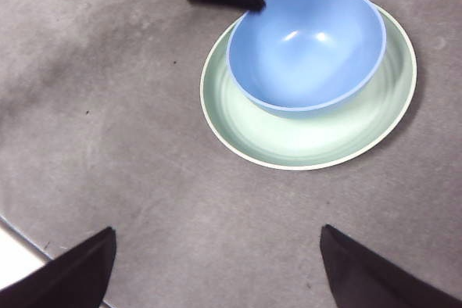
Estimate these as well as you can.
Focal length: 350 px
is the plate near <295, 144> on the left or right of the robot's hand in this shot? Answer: Right
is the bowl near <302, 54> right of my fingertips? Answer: Yes
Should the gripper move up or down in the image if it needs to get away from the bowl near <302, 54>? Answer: Down
